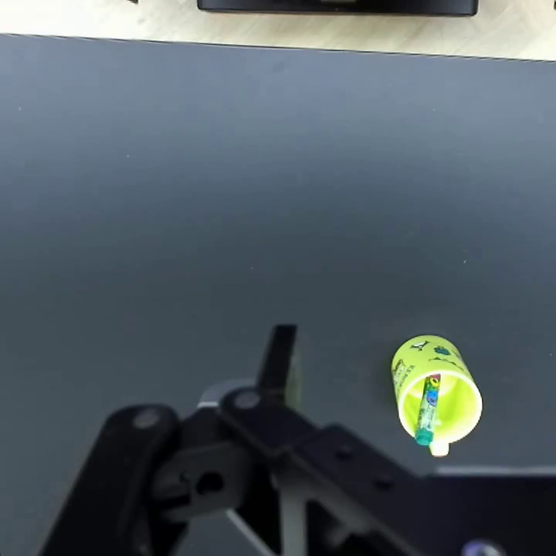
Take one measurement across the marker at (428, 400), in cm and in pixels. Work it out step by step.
True span ~ 7.4 cm
Edges: (423, 444), (431, 375)
Apparent span = sqrt((431 - 423)**2 + (444 - 375)**2) = 69 px
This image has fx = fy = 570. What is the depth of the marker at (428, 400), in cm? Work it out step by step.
Depth = focal length * true span / apparent span = 570 * 7.4 / 69 = 61.1 cm
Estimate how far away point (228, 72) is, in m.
0.574
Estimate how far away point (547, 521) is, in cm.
8.6
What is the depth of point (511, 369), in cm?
68.3
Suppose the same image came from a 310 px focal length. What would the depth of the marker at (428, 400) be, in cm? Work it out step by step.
Depth = focal length * true span / apparent span = 310 * 7.4 / 69 = 33.2 cm
